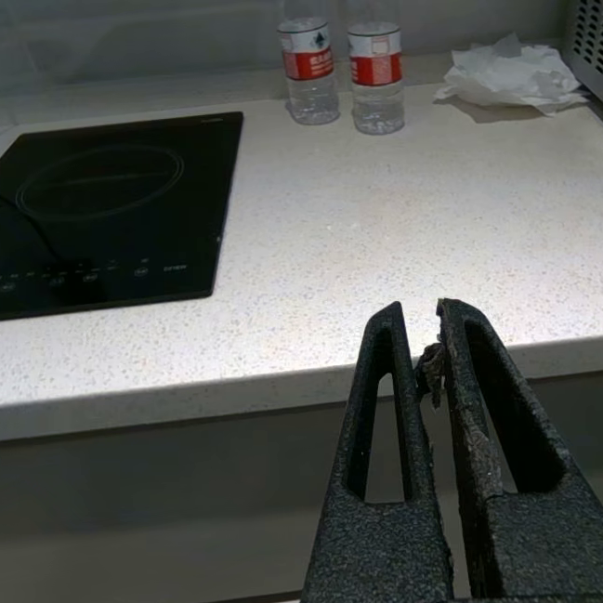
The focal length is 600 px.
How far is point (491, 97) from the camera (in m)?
0.804
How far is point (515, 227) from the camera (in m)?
0.595
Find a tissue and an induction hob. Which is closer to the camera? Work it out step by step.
Tissue: at (509, 72), depth ≈ 82.8 cm
Induction hob: at (84, 230), depth ≈ 62.5 cm
Comparison: 62.5 < 82.8
Closer: induction hob
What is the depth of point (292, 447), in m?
0.542
